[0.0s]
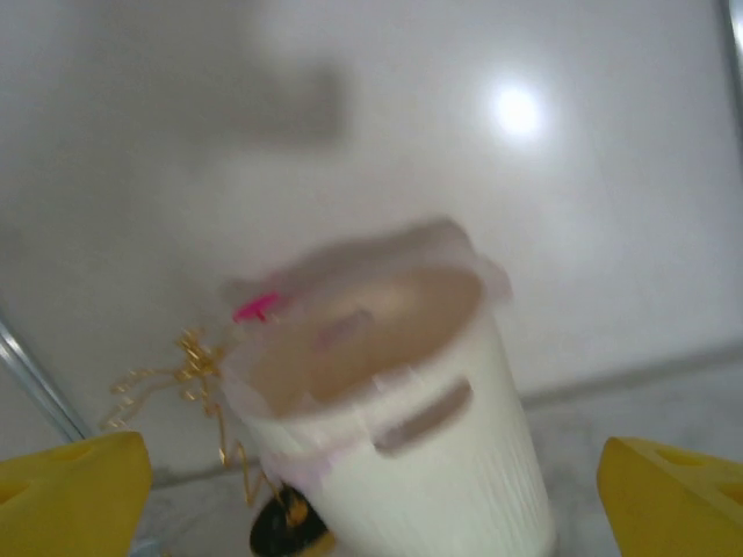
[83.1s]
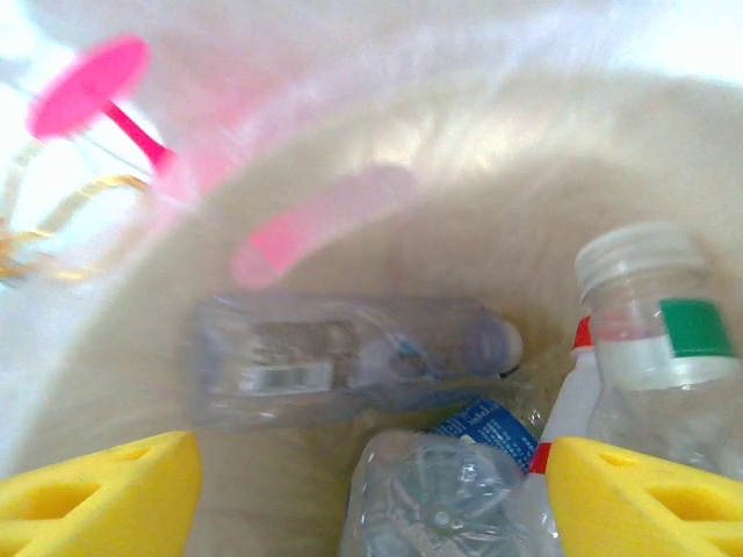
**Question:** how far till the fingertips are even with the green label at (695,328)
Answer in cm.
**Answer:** 5.0 centimetres

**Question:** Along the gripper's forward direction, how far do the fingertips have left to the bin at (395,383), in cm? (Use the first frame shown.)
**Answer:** 19.7 centimetres

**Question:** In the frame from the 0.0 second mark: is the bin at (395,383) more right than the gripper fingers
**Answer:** Yes

